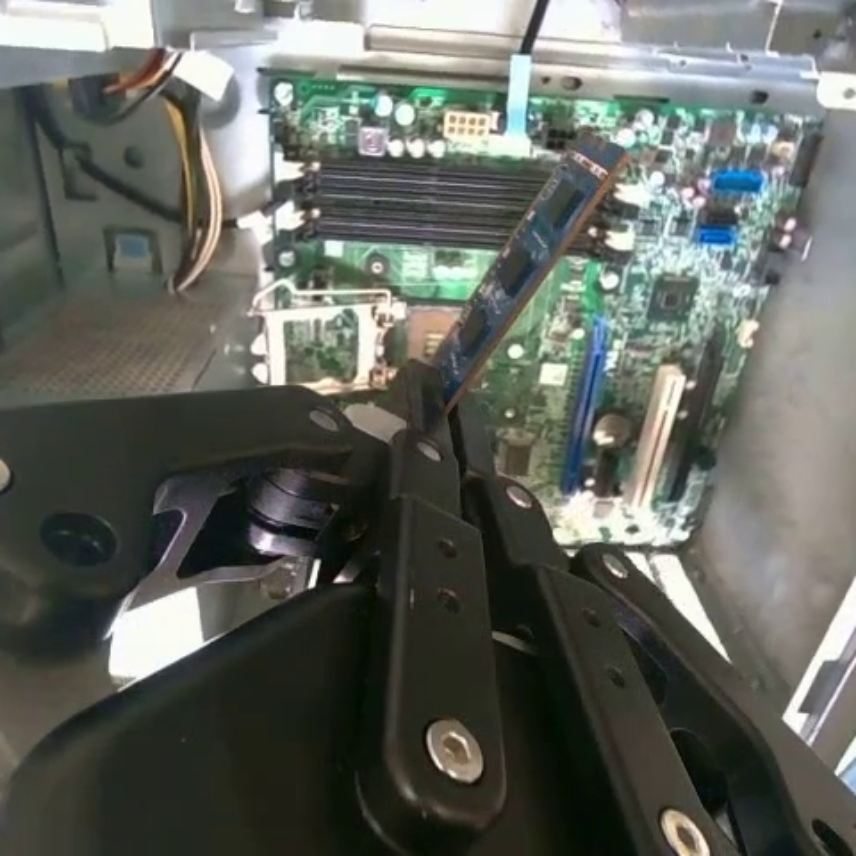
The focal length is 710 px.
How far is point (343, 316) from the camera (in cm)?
35.5
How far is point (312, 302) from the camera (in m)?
0.339
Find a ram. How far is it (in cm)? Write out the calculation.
Location: (525, 268)
Edges: (445, 388), (605, 142)
Size in the image = sqrt((605 - 445)^2 + (388 - 142)^2) = 293 px
Physical size ≈ 5.9 cm
Distance = focal length * physical size / size in the image = 710 * 5.9 / 293 = 14.3 cm
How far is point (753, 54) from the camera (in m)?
0.195
